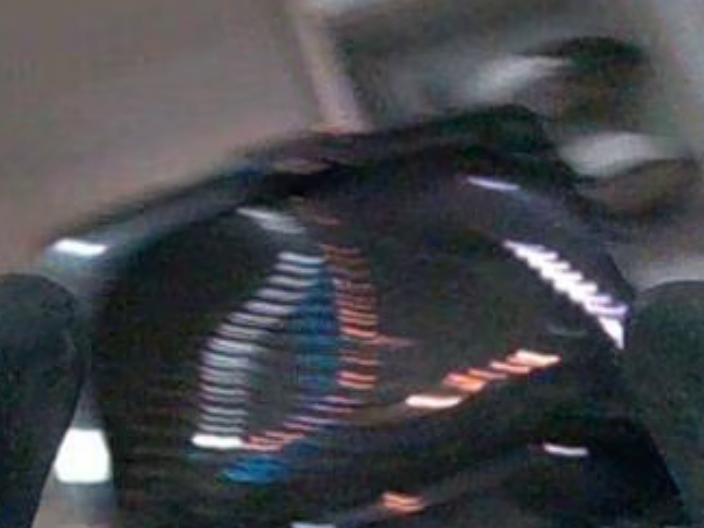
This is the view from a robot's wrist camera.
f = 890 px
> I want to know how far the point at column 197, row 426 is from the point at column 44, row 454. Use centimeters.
57.8 cm
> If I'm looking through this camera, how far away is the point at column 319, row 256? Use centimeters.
72.4 cm
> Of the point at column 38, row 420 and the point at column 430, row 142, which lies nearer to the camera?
the point at column 38, row 420
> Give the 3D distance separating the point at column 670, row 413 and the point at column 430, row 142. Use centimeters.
71.3 cm
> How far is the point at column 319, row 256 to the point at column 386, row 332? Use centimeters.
8.7 cm
